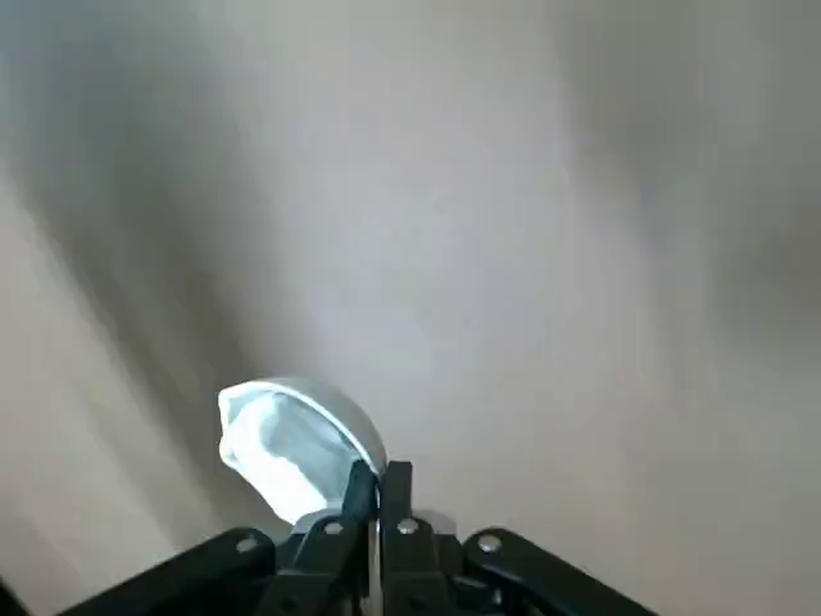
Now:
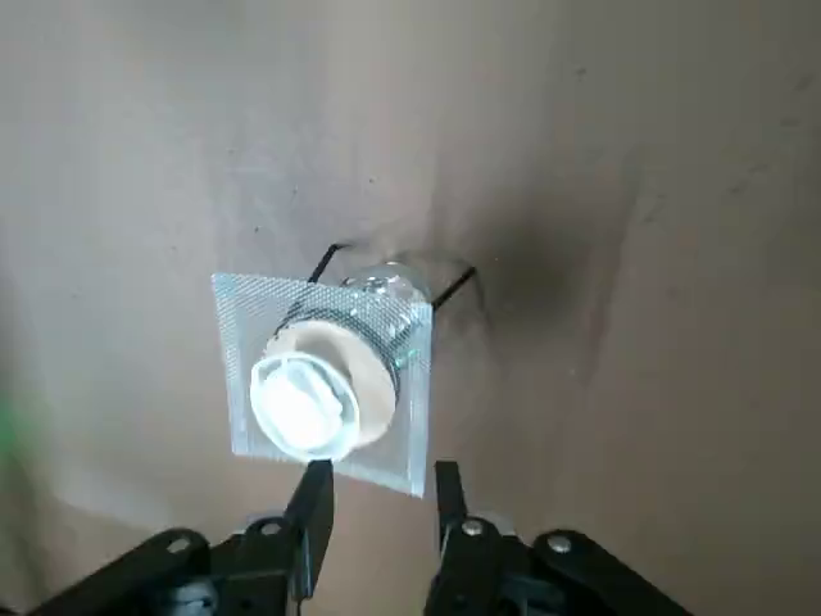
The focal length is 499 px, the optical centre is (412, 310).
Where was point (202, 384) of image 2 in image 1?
[644, 504]
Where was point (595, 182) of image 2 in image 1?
out of view
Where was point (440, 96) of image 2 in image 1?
out of view
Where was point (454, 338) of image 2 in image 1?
out of view
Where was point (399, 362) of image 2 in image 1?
out of view
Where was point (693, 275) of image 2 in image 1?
out of view
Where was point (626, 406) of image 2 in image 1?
out of view
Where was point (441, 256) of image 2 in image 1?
out of view
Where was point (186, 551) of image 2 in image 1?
on the gripper
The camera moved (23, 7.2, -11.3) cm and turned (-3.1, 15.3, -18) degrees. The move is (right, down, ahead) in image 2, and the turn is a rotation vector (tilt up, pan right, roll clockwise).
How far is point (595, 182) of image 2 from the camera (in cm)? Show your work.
Same point in image 1: out of view, so can't triangulate
Estimated depth ~ 32.3 cm
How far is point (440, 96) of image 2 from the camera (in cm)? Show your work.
Same point in image 1: out of view, so can't triangulate
Estimated depth ~ 32.8 cm
